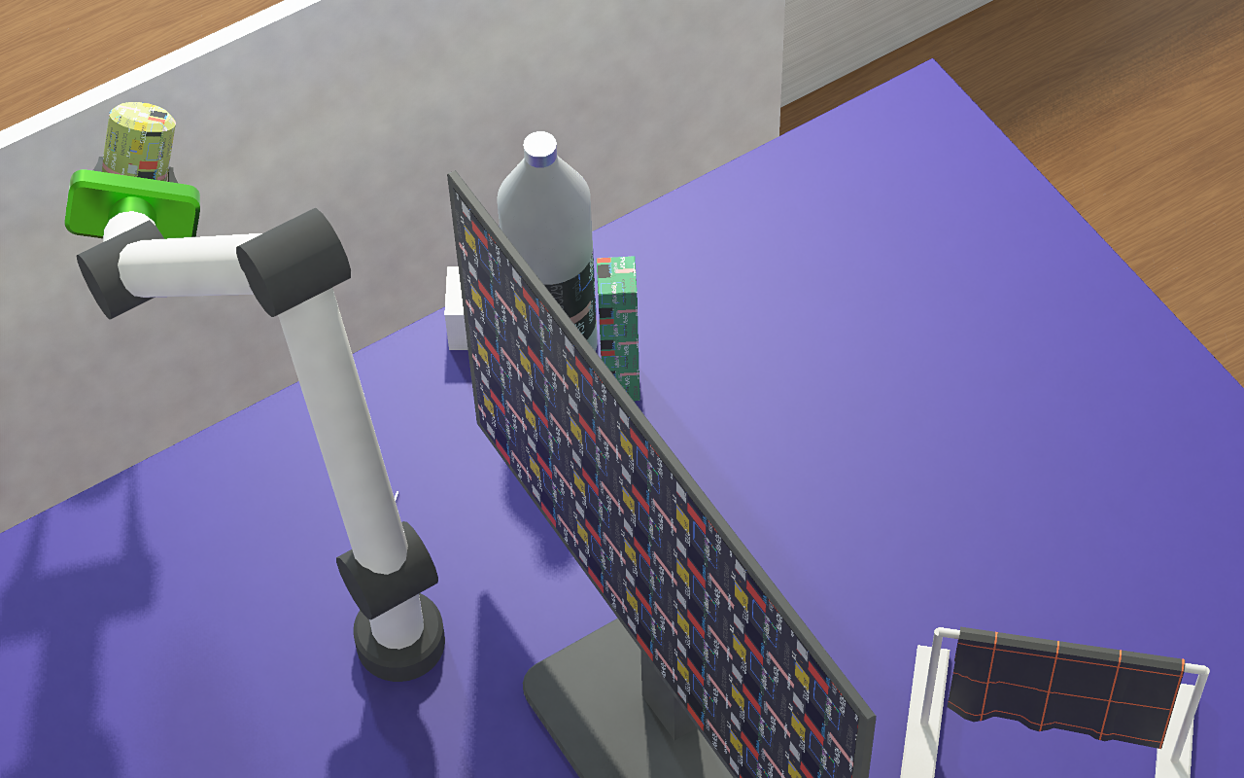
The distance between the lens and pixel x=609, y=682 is two hundred forty-two centimetres.
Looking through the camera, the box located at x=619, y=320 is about two hundred forty-nine centimetres away.
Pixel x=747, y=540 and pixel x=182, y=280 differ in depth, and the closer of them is pixel x=182, y=280.
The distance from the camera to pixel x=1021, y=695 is two hundred twenty-nine centimetres.
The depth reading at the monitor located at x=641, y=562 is two hundred sixteen centimetres.
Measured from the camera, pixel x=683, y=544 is two hundred three centimetres away.
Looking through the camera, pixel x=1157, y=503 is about two hundred fifty-three centimetres away.
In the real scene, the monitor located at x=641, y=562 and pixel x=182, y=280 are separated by forty-five centimetres, point to point.
